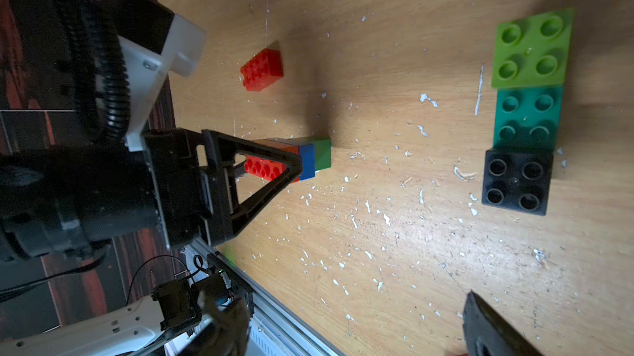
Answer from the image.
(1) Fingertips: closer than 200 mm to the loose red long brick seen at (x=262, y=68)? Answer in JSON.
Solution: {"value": false}
